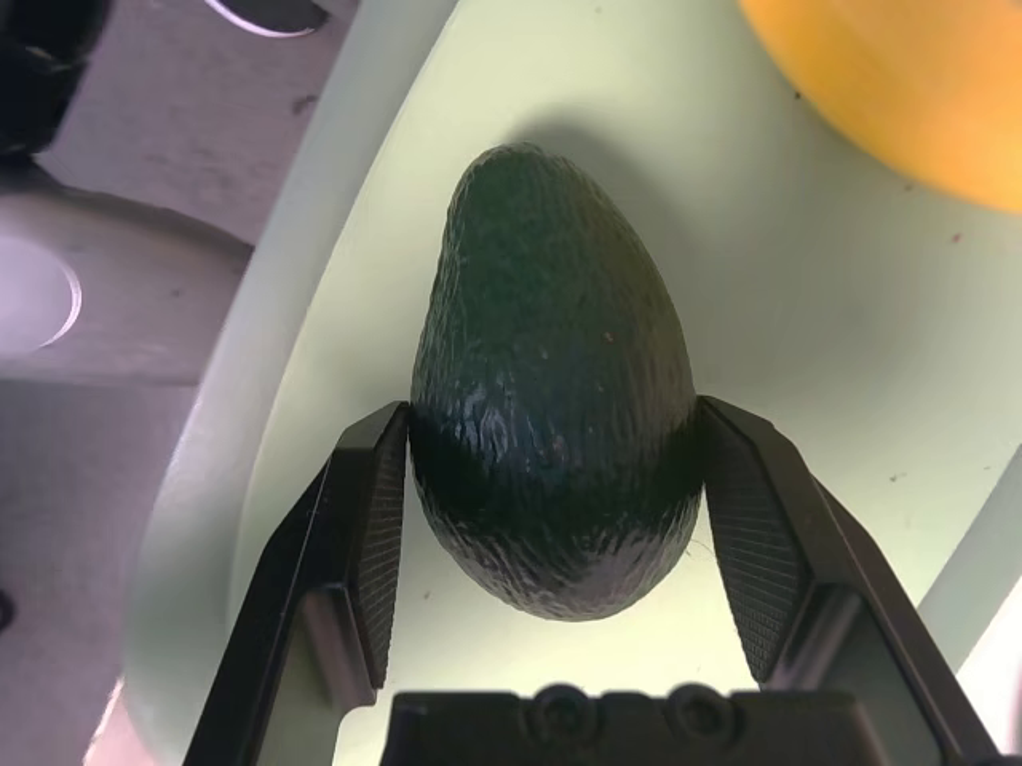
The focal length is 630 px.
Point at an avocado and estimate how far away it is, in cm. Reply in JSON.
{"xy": [559, 477], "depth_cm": 10.4}
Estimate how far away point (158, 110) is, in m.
0.87
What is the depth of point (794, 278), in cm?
15.7
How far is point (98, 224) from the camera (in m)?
0.28
